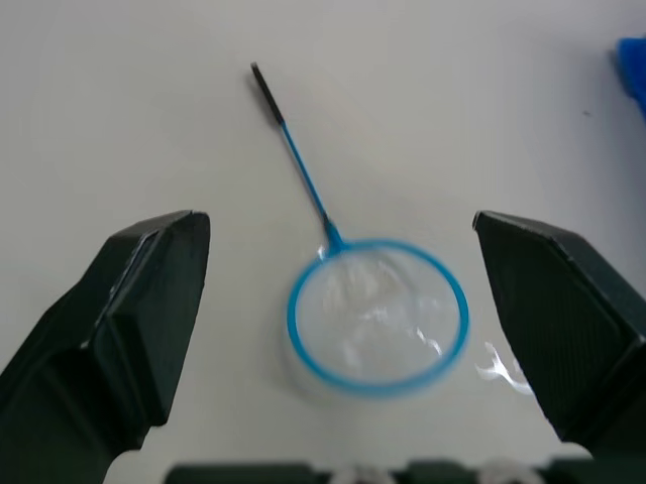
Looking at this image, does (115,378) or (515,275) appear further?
(515,275)

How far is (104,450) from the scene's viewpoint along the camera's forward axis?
0.06 m

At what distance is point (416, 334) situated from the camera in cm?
14.7

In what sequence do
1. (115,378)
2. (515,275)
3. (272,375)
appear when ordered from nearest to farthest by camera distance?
1. (115,378)
2. (515,275)
3. (272,375)

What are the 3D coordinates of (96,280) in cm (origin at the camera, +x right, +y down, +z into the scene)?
(-3.5, 0.6, 6.1)

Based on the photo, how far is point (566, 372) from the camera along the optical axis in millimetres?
66

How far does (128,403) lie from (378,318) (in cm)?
10.2

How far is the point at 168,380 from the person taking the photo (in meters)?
0.07

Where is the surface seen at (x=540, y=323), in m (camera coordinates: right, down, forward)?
(0.040, 0.015, 0.073)

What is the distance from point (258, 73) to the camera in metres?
0.20

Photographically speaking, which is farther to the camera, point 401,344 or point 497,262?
point 401,344

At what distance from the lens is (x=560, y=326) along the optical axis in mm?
68

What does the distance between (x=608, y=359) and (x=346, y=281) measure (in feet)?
0.34

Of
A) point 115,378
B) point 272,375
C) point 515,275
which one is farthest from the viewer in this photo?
point 272,375

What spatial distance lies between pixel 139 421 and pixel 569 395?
7.1 cm

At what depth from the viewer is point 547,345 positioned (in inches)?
2.79

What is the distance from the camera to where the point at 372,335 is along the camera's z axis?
0.483 ft

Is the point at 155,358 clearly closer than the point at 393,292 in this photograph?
Yes

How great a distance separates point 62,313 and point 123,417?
19mm

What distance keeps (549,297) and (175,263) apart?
2.70 inches

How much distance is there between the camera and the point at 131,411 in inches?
2.46

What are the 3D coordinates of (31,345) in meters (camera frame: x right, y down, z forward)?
(-0.040, 0.014, 0.055)
